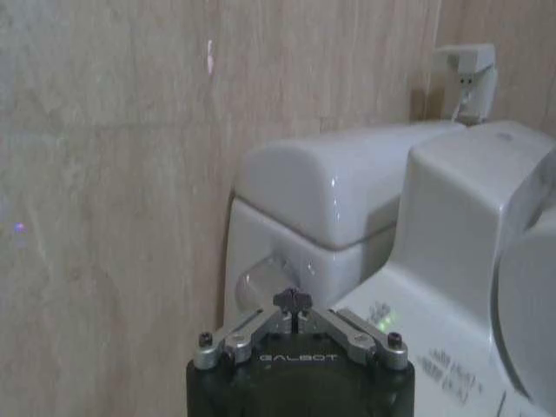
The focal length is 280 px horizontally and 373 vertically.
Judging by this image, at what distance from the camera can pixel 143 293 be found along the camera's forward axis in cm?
30.4

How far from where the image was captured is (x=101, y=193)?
0.867 ft

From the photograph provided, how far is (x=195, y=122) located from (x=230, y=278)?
0.149 meters

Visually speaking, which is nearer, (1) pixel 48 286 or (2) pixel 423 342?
(2) pixel 423 342

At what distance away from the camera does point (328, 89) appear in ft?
1.565

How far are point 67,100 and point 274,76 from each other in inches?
9.53

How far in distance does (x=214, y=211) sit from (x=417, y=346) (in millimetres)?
255

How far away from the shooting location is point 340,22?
46.9 cm

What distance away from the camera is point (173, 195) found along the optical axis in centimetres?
31.5

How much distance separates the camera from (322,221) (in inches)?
9.85

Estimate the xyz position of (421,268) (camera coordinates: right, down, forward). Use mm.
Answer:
(107, 30, 211)

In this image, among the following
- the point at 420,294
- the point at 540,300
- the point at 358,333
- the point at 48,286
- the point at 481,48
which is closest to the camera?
the point at 358,333

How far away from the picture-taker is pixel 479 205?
0.178 metres

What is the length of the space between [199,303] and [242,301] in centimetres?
13.2

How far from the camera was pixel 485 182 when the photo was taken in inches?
7.41

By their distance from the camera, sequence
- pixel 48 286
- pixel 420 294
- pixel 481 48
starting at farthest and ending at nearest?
pixel 481 48 → pixel 48 286 → pixel 420 294

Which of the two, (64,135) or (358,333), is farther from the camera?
(64,135)

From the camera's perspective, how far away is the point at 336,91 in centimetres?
49.3

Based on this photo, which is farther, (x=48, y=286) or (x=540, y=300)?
(x=48, y=286)

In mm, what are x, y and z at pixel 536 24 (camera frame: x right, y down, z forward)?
(564, -314, 611)

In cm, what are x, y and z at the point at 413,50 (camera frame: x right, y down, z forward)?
(32.1, -29.7, 67.0)

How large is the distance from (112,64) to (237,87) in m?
0.140

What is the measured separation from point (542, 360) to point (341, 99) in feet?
1.349
